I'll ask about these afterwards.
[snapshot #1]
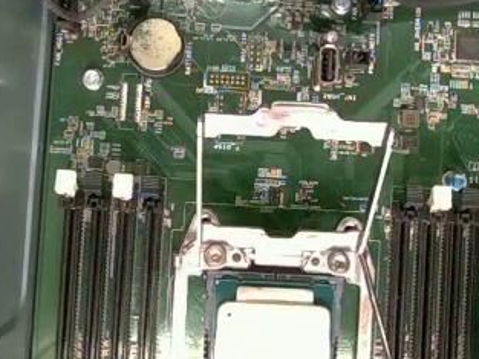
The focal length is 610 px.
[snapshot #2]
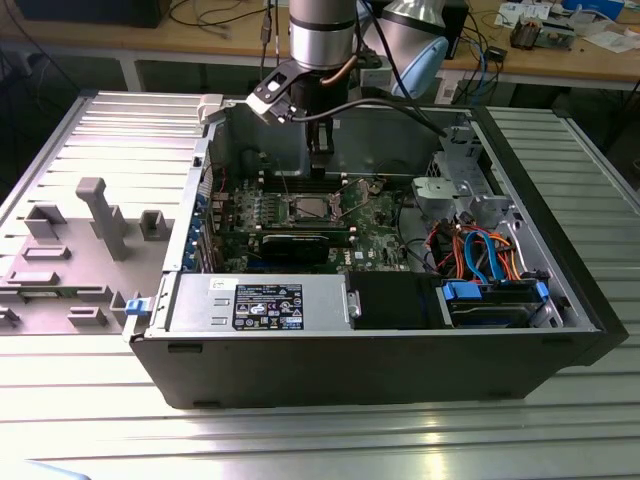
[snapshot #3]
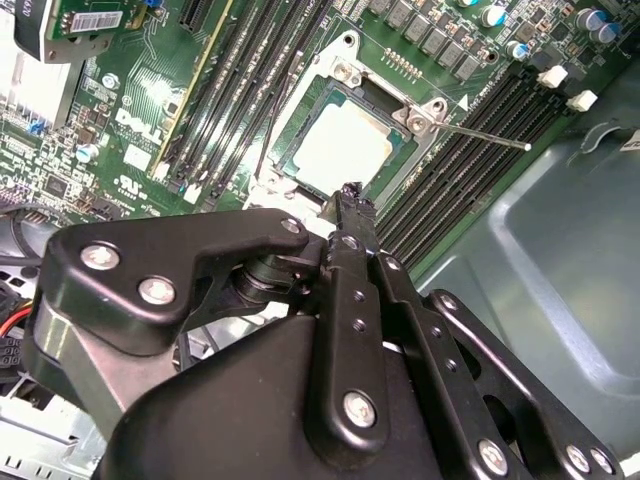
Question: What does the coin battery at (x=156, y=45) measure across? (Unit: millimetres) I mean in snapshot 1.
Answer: Probably around 22 mm.

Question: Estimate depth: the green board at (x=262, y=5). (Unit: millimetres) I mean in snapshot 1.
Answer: Roughly 237 mm from the viewpoint.

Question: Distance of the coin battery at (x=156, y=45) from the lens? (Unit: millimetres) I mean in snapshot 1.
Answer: Approximately 230 mm.

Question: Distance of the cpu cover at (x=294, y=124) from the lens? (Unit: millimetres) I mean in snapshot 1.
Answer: The depth is 232 mm.

